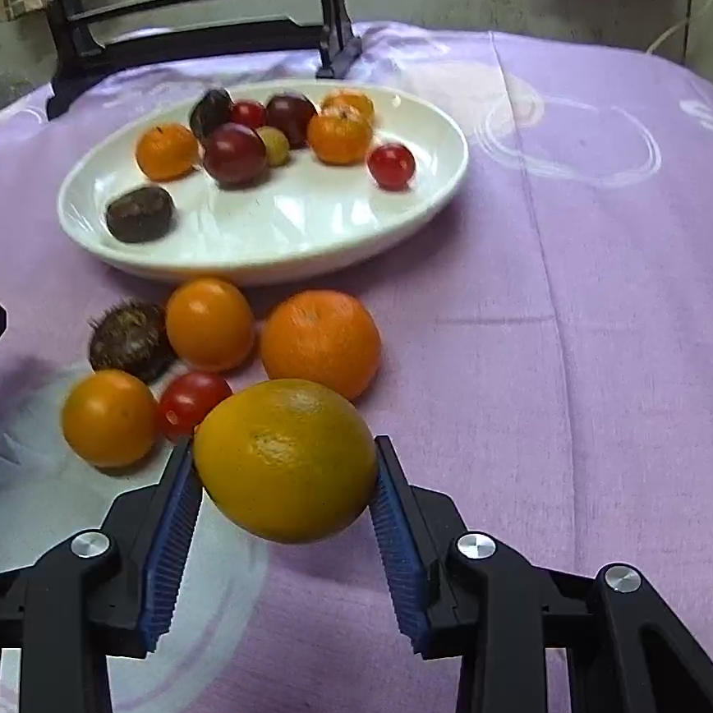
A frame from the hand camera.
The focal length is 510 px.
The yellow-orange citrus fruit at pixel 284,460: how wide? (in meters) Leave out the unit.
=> 0.037
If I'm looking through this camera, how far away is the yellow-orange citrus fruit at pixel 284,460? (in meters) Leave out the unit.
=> 0.096
